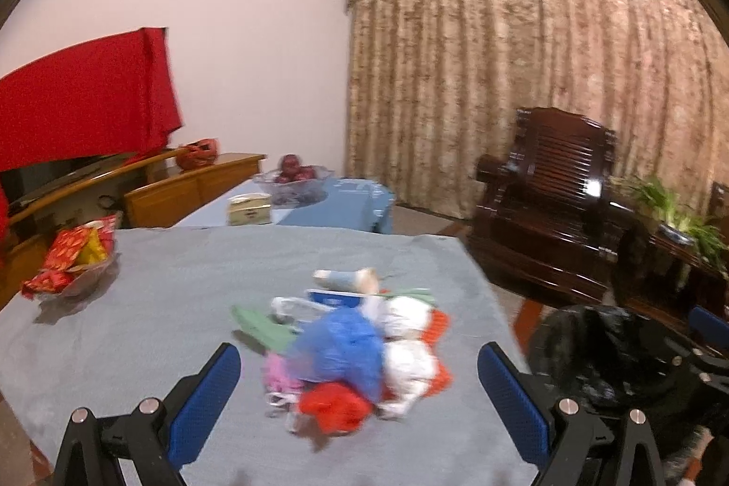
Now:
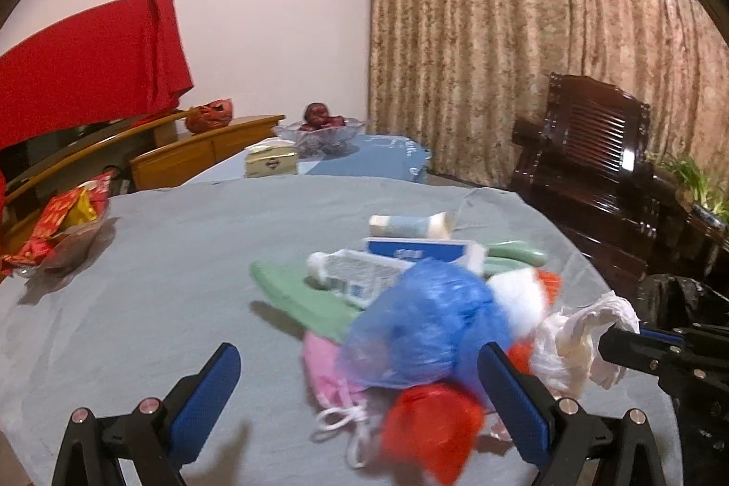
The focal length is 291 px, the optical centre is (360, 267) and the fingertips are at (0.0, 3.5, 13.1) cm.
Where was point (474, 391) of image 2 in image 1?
[358, 387]
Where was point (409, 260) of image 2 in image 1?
[332, 306]
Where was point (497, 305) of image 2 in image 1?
[377, 337]
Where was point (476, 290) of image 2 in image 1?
[363, 328]
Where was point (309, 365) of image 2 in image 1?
[267, 371]
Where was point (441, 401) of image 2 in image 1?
[335, 391]
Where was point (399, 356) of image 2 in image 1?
[314, 363]
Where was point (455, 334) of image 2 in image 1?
[345, 354]
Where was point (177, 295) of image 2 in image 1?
[174, 324]
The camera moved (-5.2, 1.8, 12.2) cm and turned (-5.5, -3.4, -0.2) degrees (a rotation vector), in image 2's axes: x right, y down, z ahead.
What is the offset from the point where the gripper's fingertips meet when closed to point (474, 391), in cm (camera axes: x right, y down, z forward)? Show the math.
Match in image 1: (358, 387)
Lens distortion: too large to triangulate
Estimated depth ≈ 14.0 cm
Right of the camera ≈ 6.3 cm
Down from the camera ≈ 6.8 cm
From the fingertips = (right, down, depth) - fingertips = (6.3, 6.8, 14.0) - (0.0, 3.5, 13.1) = (6.3, 3.3, 0.9) cm
Would the fingertips close on that exact spot? no
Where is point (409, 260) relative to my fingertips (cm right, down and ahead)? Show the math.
Match in image 1: (332, 306)
Lens distortion: small
With the camera's turn undone = (332, 306) rotated by (5.5, 3.4, 0.2) degrees = (349, 278)
Shift in x = 349 - 409 = -60 px
Pixels from centre = 349 - 360 = -11 px
Depth = (focal length * move right - pixels from centre * move ahead) / shift = (291 * (-5.2) - (-11) * 12.2) / (-60) = (-1513.2 - (-134.2)) / (-60) = -1379 / (-60) = 23.0 cm
Right of the camera = (x - centre x) * depth / focal length = (409 - 360) * 23.0 / 291 = 3.9 cm
Down from the camera = (y - centre y) * depth / focal length = (260 - 267) * 23.0 / 291 = -0.6 cm
From the fingertips = (right, down, depth) - fingertips = (3.9, -0.6, 23.0) - (0.0, 3.5, 13.1) = (3.9, -4.1, 9.9) cm
Would the fingertips close on that exact spot? no
